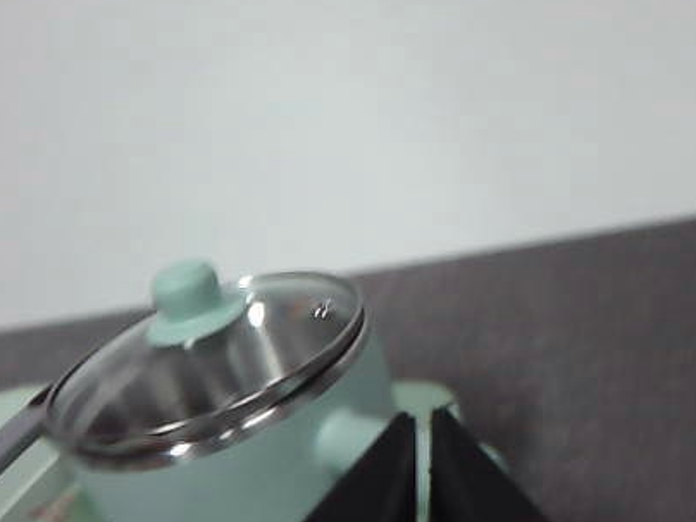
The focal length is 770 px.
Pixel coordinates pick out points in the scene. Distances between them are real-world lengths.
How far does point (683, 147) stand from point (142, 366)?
1.748 ft

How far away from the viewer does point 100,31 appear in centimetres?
82.1

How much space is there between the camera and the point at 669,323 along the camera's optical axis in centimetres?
55.7

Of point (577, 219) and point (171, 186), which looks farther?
point (171, 186)

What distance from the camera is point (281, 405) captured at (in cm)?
33.1

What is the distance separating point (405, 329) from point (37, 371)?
42.6 cm

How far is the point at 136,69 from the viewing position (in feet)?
2.714

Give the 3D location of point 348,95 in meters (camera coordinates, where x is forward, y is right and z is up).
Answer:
(0.767, 0.001, 0.163)

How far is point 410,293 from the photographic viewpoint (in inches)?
29.37

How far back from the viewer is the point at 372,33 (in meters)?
0.732

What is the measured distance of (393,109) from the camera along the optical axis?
759 mm

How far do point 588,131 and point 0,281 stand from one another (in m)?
0.736

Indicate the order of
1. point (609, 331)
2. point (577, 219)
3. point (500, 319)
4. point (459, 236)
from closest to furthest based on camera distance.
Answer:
point (609, 331)
point (500, 319)
point (577, 219)
point (459, 236)

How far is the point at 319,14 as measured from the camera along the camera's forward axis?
0.740 meters

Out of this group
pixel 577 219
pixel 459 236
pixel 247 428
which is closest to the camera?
pixel 247 428

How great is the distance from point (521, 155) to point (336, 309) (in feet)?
1.363

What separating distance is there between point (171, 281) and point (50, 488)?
0.146m

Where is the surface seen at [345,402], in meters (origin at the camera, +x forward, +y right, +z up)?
(0.350, -0.001, -0.063)

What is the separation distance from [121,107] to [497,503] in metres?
0.828

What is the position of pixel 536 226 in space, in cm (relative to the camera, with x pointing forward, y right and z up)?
(76.6, 18.9, 3.5)

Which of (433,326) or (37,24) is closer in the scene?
(433,326)

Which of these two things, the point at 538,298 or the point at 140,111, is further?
the point at 140,111

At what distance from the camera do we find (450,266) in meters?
0.781
